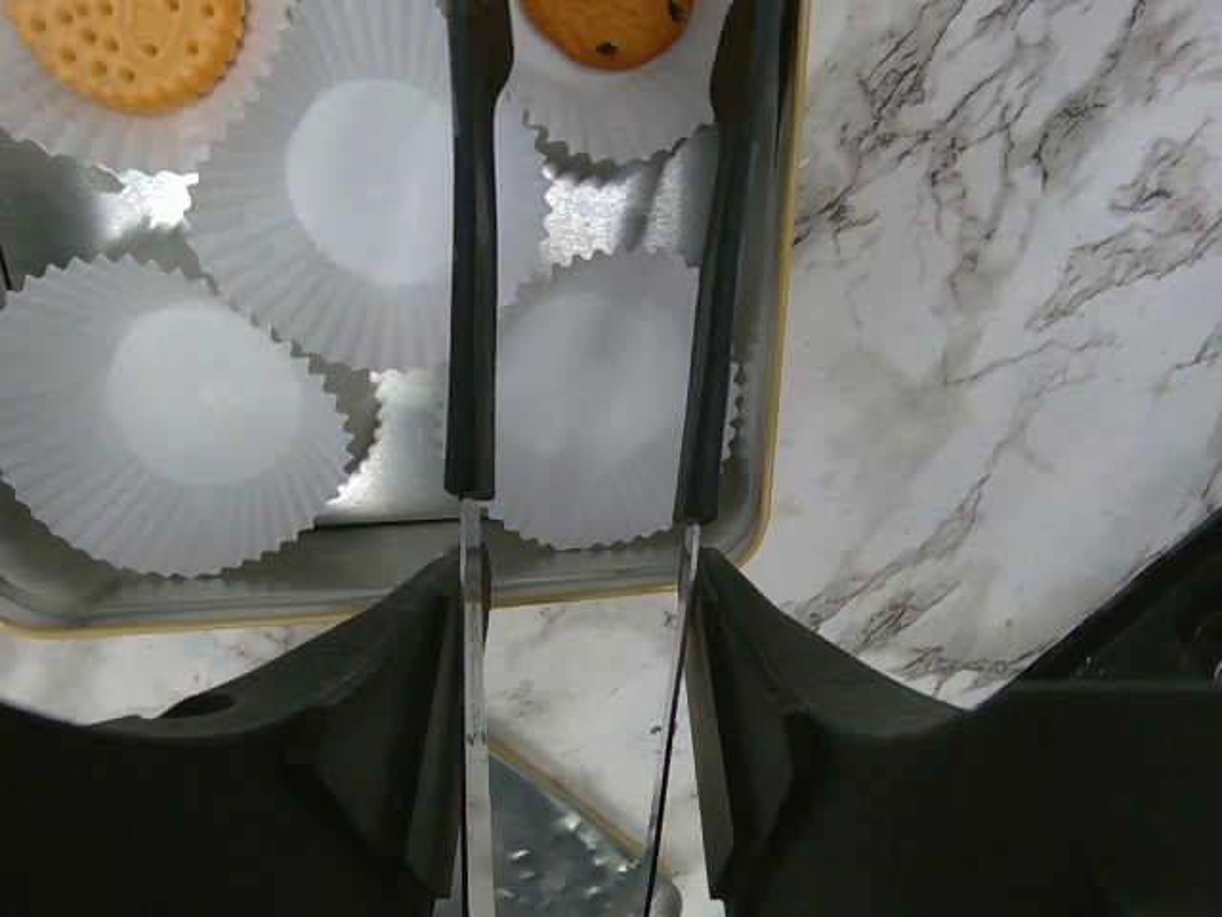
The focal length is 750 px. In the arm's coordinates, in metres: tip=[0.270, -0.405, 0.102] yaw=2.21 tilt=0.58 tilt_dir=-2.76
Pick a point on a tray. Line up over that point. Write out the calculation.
Tray: at (392, 516)
Spot straight below the gripper: (552, 459)
Error right in the picture ≈ -0.047 m
Error up in the picture ≈ -0.019 m
Picture right, in the arm's axes = (cos(yaw), sin(yaw)) = (cos(2.21), sin(2.21)) = (-0.597, 0.803)
Picture up, in the arm's axes = (-sin(yaw), cos(yaw)) = (-0.803, -0.597)
Move = error right × picture right + error up × picture up = -0.047 × (-0.597, 0.803) + (-0.019) × (-0.803, -0.597) = (0.043, -0.026) m
Target = tip + move = (0.270, -0.405) + (0.043, -0.026) = (0.313, -0.431) m
Distance to move = √(0.043² + (-0.026)²) = 0.050 m
Lined up already (within 0.02 m)? 0.050 ≥ 0.02, so no
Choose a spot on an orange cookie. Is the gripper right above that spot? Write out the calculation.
Orange cookie: at (138, 56)
Spot straight below the gripper: (552, 459)
Error right in the picture ≈ -0.087 m
Error up in the picture ≈ 0.099 m
Picture right, in the arm's axes = (cos(yaw), sin(yaw)) = (cos(2.21), sin(2.21)) = (-0.597, 0.803)
Picture up, in the arm's axes = (-sin(yaw), cos(yaw)) = (-0.803, -0.597)
Move = error right × picture right + error up × picture up = -0.087 × (-0.597, 0.803) + 0.099 × (-0.803, -0.597) = (-0.028, -0.129) m
Target = tip + move = (0.270, -0.405) + (-0.028, -0.129) = (0.242, -0.534) m
Distance to move = √((-0.028)² + (-0.129)²) = 0.132 m
Lined up (within 0.02 m)? 0.132 ≥ 0.02, so no
